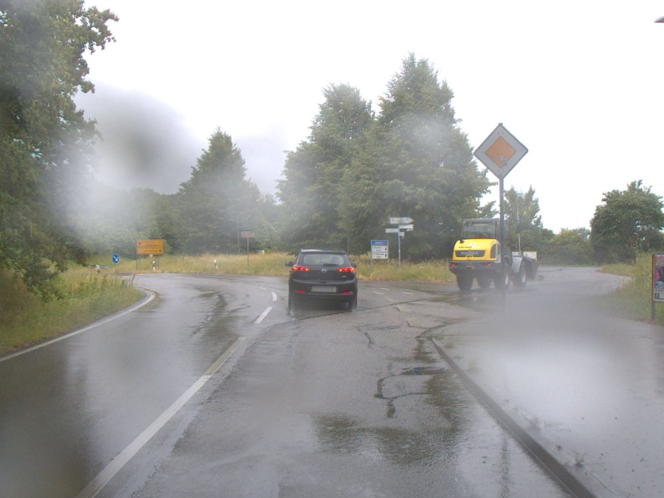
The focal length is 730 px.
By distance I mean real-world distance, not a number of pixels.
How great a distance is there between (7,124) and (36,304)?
7674 mm

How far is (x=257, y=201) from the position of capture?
224ft

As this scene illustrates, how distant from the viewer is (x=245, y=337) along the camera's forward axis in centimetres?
1272

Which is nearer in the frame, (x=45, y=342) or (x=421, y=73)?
(x=421, y=73)

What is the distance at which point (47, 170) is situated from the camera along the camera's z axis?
1672cm

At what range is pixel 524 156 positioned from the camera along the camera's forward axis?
10.9 metres

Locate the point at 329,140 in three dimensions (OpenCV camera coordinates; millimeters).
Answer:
(-185, -7179, 50725)

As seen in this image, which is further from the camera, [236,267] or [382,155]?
[236,267]

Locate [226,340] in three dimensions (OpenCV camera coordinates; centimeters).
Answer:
(-178, 147, 1228)

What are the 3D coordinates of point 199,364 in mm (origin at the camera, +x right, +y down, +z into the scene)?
(-1801, 1501, 9913)

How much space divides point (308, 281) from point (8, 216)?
7.64 meters

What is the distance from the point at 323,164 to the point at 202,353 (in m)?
39.7

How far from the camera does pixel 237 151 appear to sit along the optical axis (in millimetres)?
69550

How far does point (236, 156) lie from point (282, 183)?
18.1 metres

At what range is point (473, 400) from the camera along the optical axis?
775cm

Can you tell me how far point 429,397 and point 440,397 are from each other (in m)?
0.16

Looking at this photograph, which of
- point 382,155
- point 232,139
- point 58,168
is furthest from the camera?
point 232,139

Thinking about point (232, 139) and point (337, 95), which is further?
point (232, 139)

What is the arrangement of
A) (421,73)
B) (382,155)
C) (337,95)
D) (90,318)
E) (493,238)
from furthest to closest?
1. (337,95)
2. (382,155)
3. (493,238)
4. (90,318)
5. (421,73)

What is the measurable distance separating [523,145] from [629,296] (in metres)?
8.60

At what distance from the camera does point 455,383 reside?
28.0 ft

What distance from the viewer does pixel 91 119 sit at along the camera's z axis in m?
17.4

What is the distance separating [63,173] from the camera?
16.9 meters
